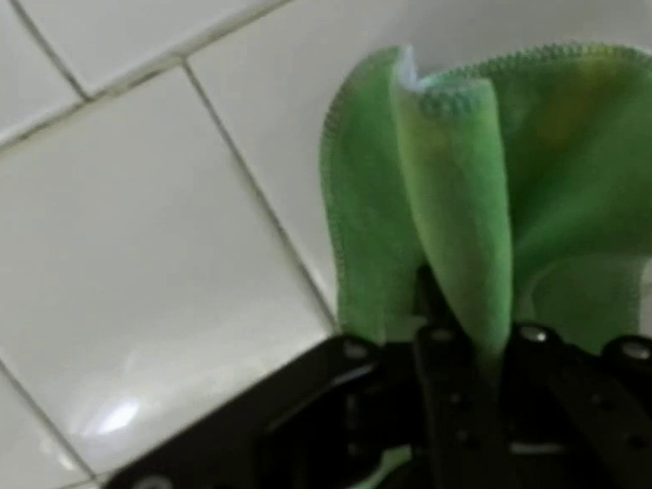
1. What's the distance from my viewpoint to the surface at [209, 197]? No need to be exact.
173 millimeters.
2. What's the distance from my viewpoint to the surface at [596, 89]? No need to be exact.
138 millimeters.
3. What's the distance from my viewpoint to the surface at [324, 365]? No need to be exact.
115 millimeters.
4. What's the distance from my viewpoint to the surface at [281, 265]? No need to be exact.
180 millimeters.
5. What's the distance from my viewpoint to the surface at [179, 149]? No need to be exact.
168 millimeters.
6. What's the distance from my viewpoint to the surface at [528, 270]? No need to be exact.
149 millimeters.
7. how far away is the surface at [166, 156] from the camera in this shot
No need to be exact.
169 millimeters.
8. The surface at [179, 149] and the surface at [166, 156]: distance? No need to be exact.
4 millimeters.
